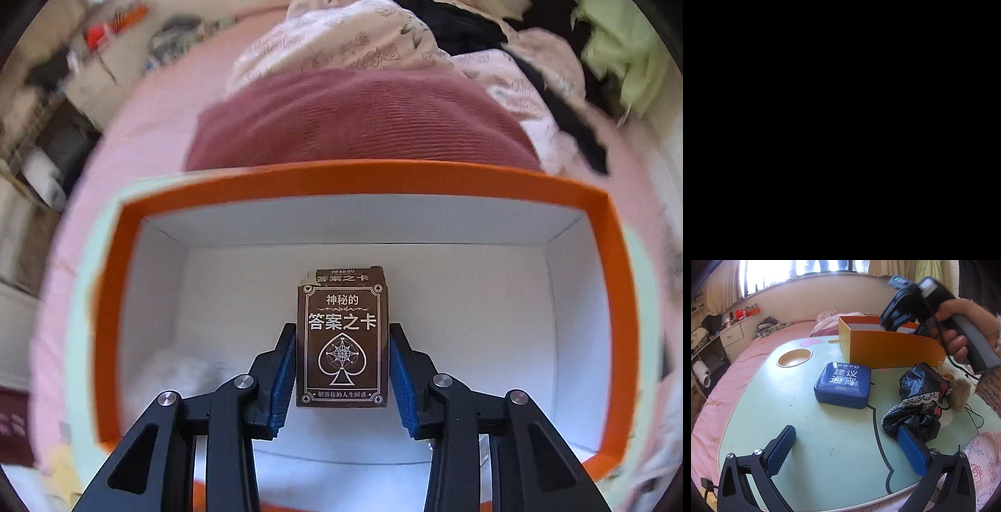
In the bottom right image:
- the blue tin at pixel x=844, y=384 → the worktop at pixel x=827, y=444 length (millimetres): 69
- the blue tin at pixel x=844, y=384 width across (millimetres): 63
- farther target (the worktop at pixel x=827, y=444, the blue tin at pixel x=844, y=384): blue tin
